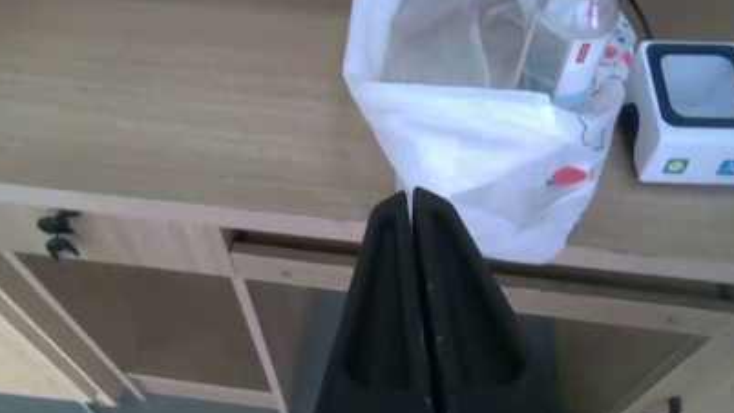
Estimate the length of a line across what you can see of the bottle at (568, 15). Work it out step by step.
Actual size: about 5.1 cm
Edge pixels: (539, 4), (610, 32)
Size in pixels = sqrt((610 - 539)^2 + (32 - 4)^2) = 76 px
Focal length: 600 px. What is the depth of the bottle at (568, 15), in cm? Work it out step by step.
Depth = focal length * actual size / size in pixels = 600 * 5.1 / 76 = 40.3 cm
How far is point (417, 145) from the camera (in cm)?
43.6
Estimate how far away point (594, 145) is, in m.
0.437
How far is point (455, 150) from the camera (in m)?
0.429
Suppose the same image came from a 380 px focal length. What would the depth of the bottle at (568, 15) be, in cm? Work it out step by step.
Depth = focal length * actual size / size in pixels = 380 * 5.1 / 76 = 25.5 cm
